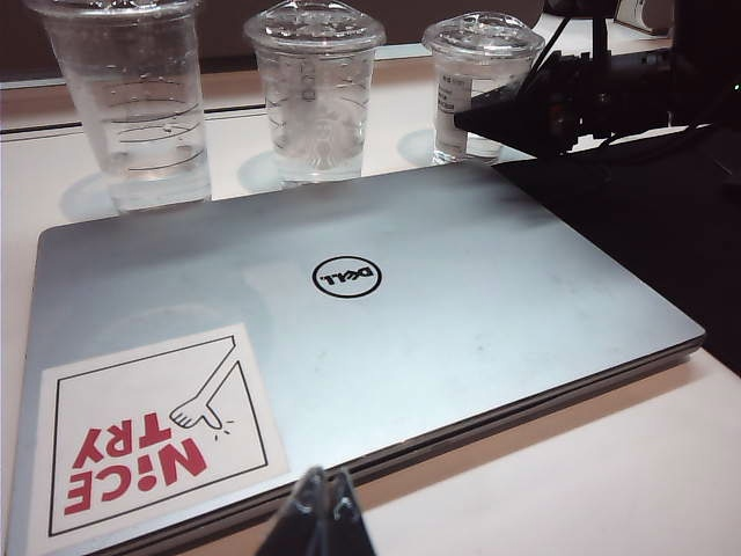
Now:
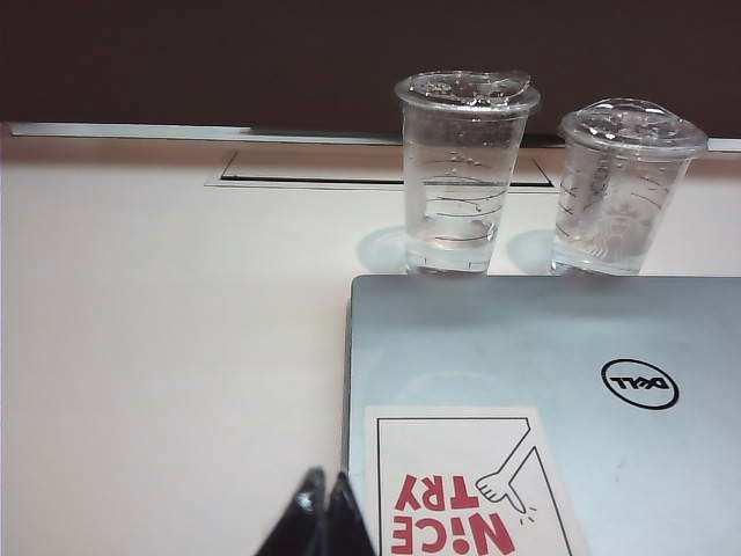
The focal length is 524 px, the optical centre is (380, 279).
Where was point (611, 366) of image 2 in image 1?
[322, 266]
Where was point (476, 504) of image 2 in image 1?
[168, 435]
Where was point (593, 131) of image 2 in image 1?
[269, 31]
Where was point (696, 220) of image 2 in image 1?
[420, 121]
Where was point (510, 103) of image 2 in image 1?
[160, 3]
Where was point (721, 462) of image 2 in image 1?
[413, 329]
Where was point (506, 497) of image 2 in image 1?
[202, 419]
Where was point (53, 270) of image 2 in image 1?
out of view
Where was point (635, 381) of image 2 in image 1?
[343, 275]
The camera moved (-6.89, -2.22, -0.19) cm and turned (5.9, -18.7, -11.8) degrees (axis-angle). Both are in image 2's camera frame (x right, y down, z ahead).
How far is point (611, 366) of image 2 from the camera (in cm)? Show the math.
Match in image 1: (322, 266)
Lens distortion: small
Without the rotation = (322, 266) rotated by (-5.9, 18.7, 11.8) degrees = (492, 327)
Parallax in x = 492 − 611 = -119 px
Pixels from centre = 492 − 380 = 112 px
Depth = (focal length × move right − pixels from centre × move ahead) ÷ parallax = (524 × (-6.89) − 112 × (-0.19)) ÷ (-119) = (-3610.36 − (-21.28)) ÷ (-119) = -3589.08 ÷ (-119) = 30.2 cm
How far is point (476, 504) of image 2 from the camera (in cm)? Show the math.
Match in image 1: (168, 435)
Lens distortion: small
Without the rotation = (168, 435) rotated by (-5.9, 18.7, 11.8) degrees = (314, 452)
Parallax in x = 314 − 476 = -162 px
Pixels from centre = 314 − 380 = -66 px
Depth = (focal length × move right − pixels from centre × move ahead) ÷ parallax = (524 × (-6.89) − (-66) × (-0.19)) ÷ (-162) = (-3610.36 − 12.54) ÷ (-162) = -3622.9 ÷ (-162) = 22.4 cm
